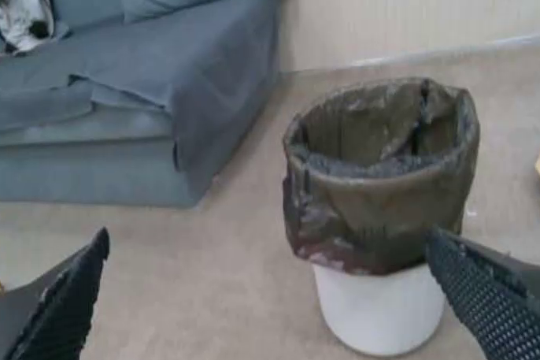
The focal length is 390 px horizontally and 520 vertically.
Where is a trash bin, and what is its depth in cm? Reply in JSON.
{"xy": [349, 212], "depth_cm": 46.0}
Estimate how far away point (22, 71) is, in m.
1.317
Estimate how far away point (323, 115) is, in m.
0.607
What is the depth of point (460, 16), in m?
1.326
